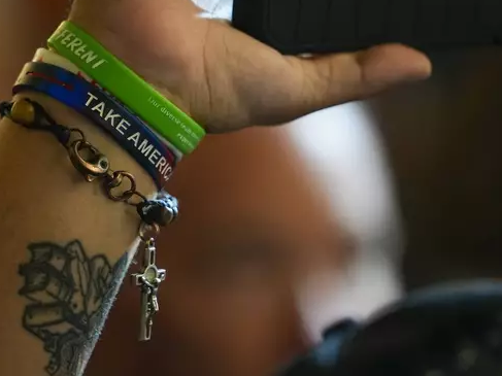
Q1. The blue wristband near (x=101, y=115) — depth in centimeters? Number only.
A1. 39.2

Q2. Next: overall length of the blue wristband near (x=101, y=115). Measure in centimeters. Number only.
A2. 5.9

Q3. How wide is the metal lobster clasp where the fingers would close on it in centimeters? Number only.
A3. 0.9

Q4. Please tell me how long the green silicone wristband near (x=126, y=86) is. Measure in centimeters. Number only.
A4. 6.0

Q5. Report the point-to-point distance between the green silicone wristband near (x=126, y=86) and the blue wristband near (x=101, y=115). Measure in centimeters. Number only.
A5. 1.4

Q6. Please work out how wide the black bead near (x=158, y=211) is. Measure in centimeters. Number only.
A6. 0.9

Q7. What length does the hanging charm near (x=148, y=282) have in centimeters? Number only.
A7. 4.0

